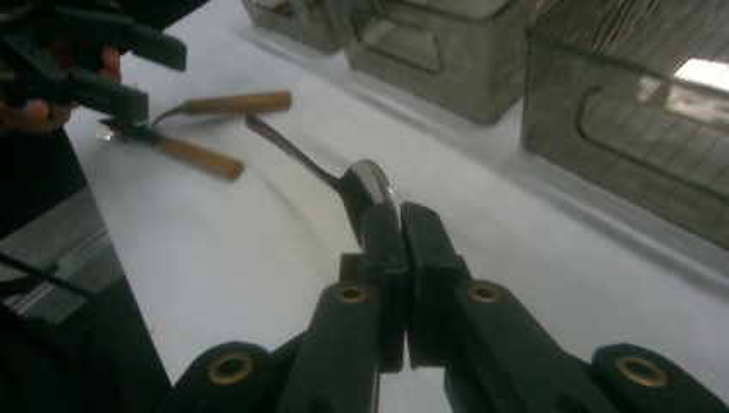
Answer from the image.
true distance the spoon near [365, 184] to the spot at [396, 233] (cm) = 5.3
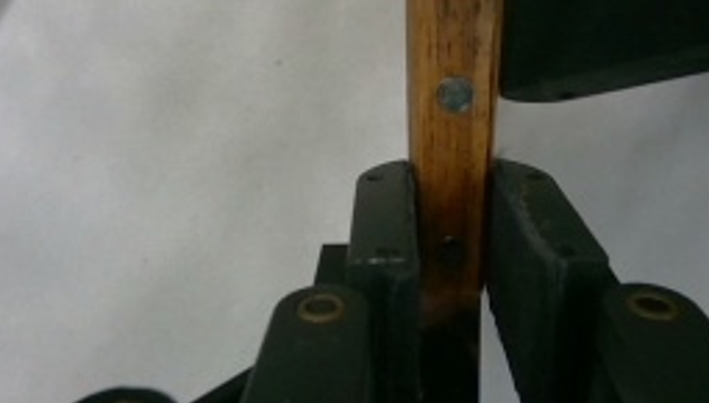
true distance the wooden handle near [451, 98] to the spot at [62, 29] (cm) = 12.5
